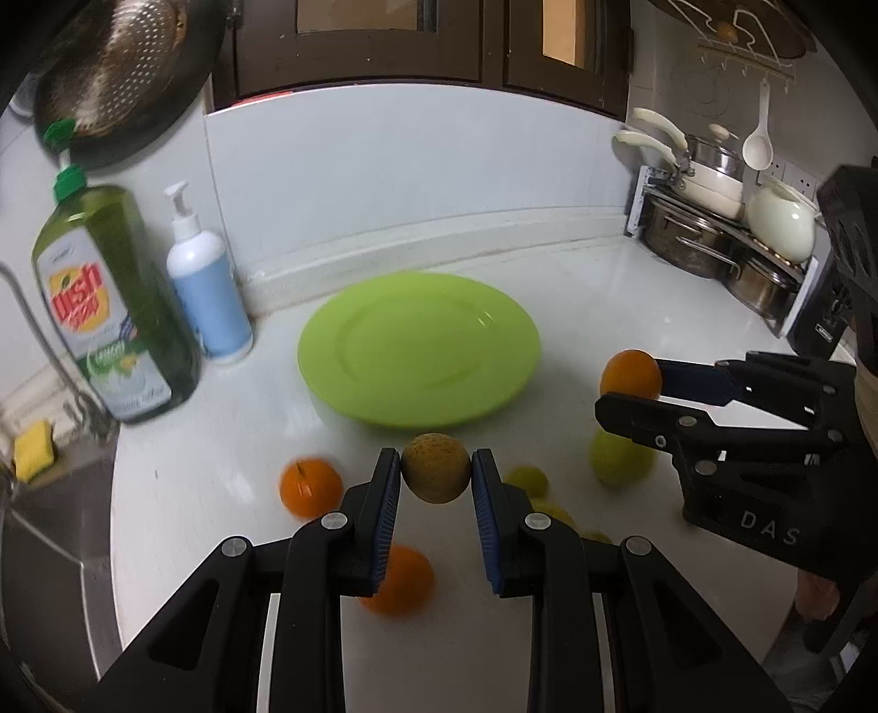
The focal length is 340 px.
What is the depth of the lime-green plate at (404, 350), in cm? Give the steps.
Physical size: about 21.5 cm
Edge pixels: (298, 345), (539, 355)
Apparent size = sqrt((539 - 298)^2 + (355 - 345)^2) = 241 px
Depth = focal length * physical size / apparent size = 340 * 21.5 / 241 = 30.3 cm
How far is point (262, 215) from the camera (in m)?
0.304
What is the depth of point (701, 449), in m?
0.080
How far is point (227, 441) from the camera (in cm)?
23.5
